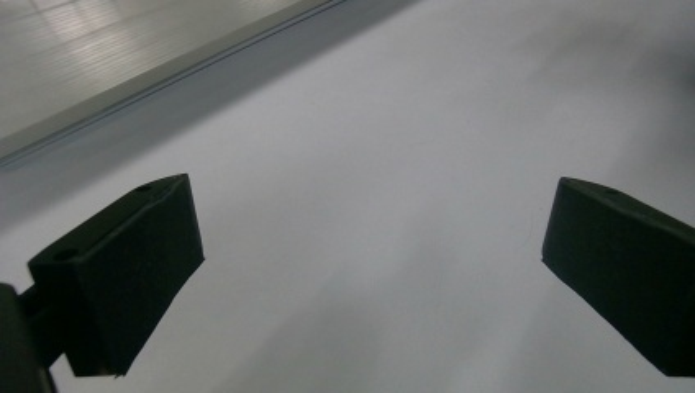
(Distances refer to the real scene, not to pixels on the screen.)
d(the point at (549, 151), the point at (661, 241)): 0.148 m.
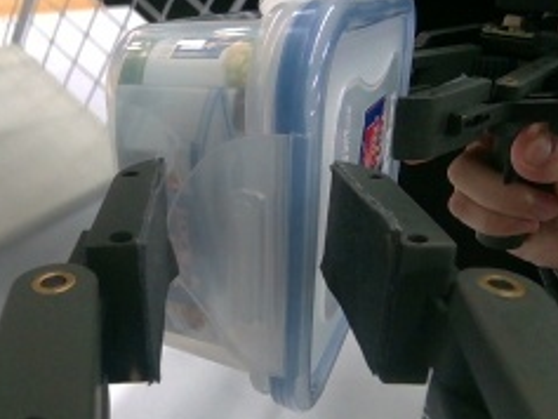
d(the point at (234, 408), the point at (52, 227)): 0.165 m.
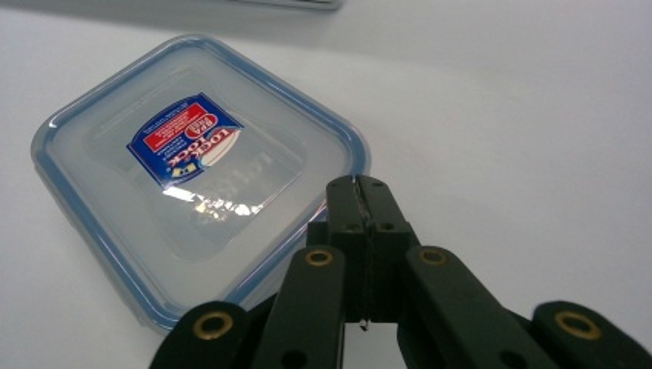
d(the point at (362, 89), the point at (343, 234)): 0.143 m.
